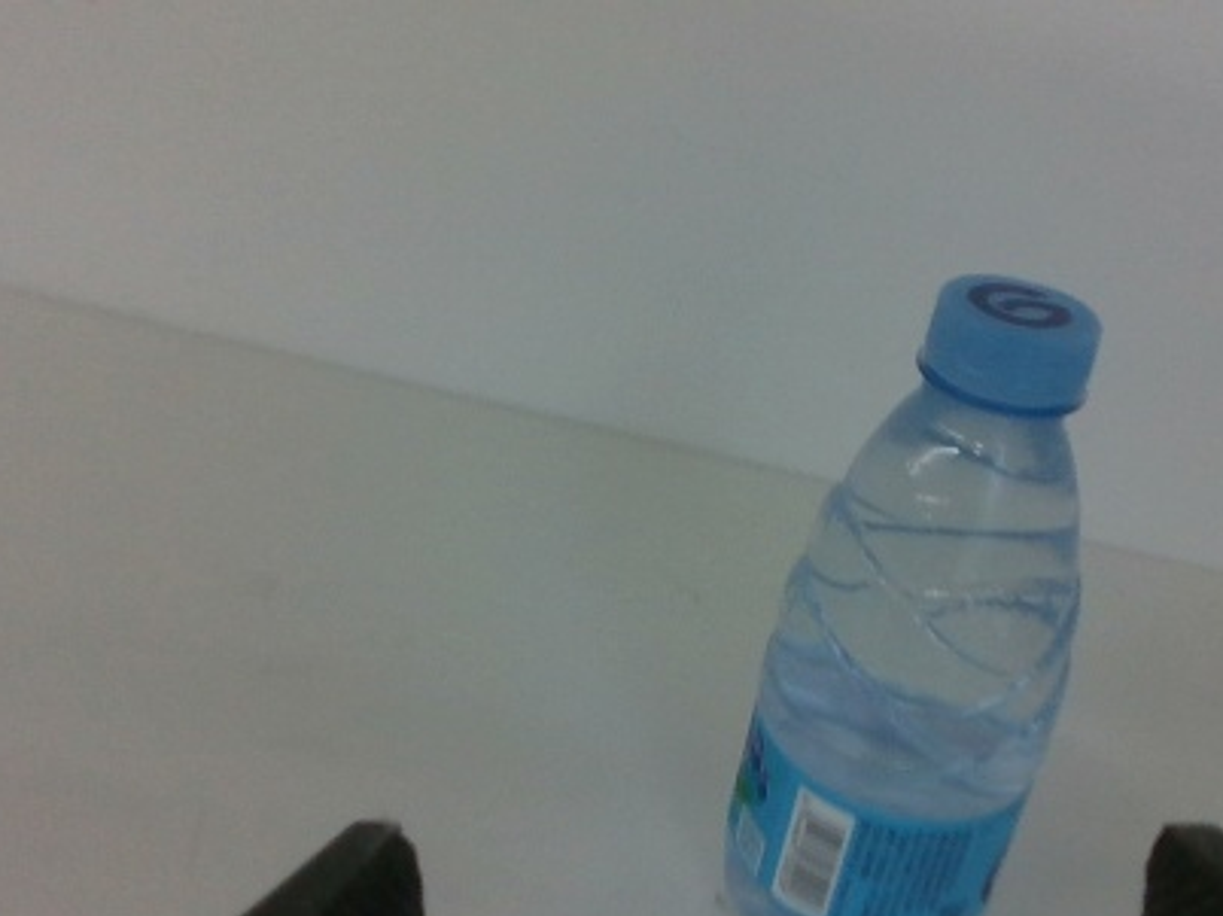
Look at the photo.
> Which object is larger in real-world size, the bottle near (920, 643) or the blue cap near (1014, 336)?
(A) the blue cap
(B) the bottle
(B) the bottle
> Measured from the camera's view, what's the offset of the bottle near (920, 643) from the blue cap near (1014, 336) in left/right, up/down and forward/back?
(A) 1.2 cm to the left; 5.5 cm up; 2.8 cm forward
(B) 1.2 cm to the left; 5.5 cm down; 2.8 cm forward
(B) 1.2 cm to the left; 5.5 cm down; 2.8 cm forward
